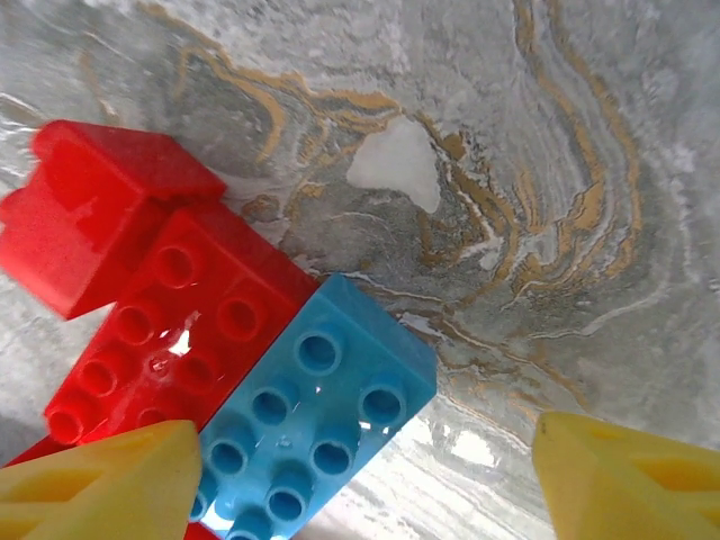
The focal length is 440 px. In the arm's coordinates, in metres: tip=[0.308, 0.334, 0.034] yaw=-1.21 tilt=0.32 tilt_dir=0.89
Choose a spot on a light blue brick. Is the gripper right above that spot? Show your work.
Light blue brick: at (315, 432)
Spot straight below the gripper: (366, 436)
Error right in the picture ≈ -0.011 m
Error up in the picture ≈ 0.002 m
Picture right, in the arm's axes = (cos(yaw), sin(yaw)) = (cos(-1.21), sin(-1.21)) = (0.353, -0.936)
Picture up, in the arm's axes = (-sin(yaw), cos(yaw)) = (0.936, 0.353)
Move = error right × picture right + error up × picture up = -0.011 × (0.353, -0.936) + 0.002 × (0.936, 0.353) = (-0.002, 0.011) m
New position = tip + move = (0.308, 0.334) + (-0.002, 0.011) = (0.306, 0.345) m
Distance to move = √((-0.002)² + 0.011²) = 0.011 m
Lined up (within 0.02 m)? 0.011 < 0.02, so yes
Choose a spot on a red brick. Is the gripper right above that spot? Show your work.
Red brick: at (181, 326)
Spot straight below the gripper: (366, 436)
Error right in the picture ≈ -0.038 m
Error up in the picture ≈ 0.025 m
Picture right, in the arm's axes = (cos(yaw), sin(yaw)) = (cos(-1.21), sin(-1.21)) = (0.353, -0.936)
Picture up, in the arm's axes = (-sin(yaw), cos(yaw)) = (0.936, 0.353)
Move = error right × picture right + error up × picture up = -0.038 × (0.353, -0.936) + 0.025 × (0.936, 0.353) = (0.010, 0.044) m
New position = tip + move = (0.308, 0.334) + (0.010, 0.044) = (0.318, 0.378) m
Distance to move = √(0.010² + 0.044²) = 0.045 m
Lined up (within 0.02 m)? 0.045 ≥ 0.02, so no
